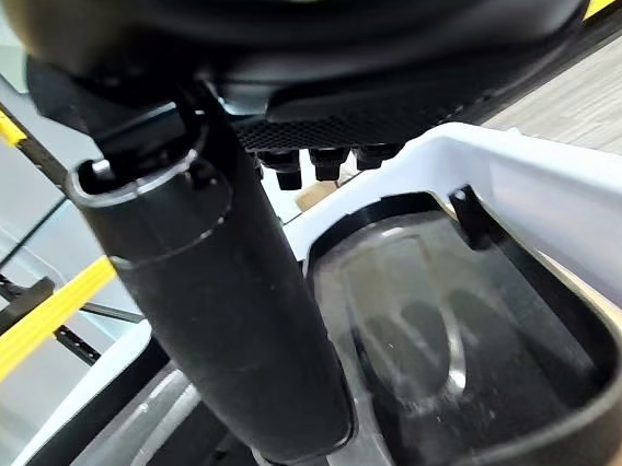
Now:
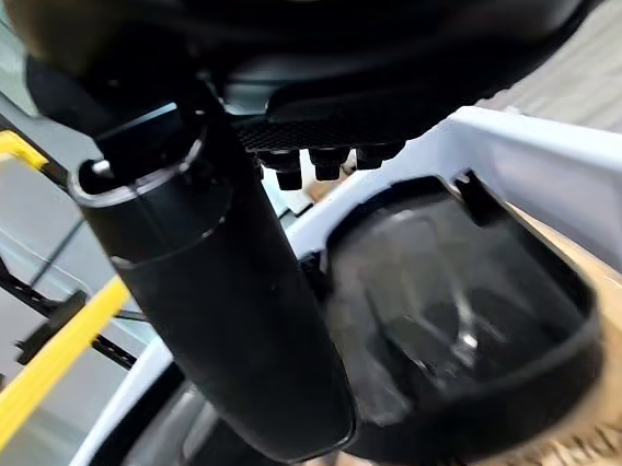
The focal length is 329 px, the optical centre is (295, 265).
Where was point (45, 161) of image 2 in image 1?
[23, 136]
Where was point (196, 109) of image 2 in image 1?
on the gripper
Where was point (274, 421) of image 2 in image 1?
on the gripper
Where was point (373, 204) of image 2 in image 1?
[362, 216]
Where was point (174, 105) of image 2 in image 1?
on the gripper
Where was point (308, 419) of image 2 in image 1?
on the gripper
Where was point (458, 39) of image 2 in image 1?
on the gripper
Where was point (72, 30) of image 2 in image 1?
on the gripper
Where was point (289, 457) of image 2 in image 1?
on the gripper
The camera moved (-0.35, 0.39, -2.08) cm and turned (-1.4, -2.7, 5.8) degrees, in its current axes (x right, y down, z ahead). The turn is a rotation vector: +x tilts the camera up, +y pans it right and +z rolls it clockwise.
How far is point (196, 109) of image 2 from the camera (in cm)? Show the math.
Same point in image 1: it moves with the camera, so can't triangulate
Depth ≈ 5.3 cm
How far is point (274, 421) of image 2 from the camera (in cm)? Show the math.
Same point in image 1: it moves with the camera, so can't triangulate
Depth ≈ 8.1 cm
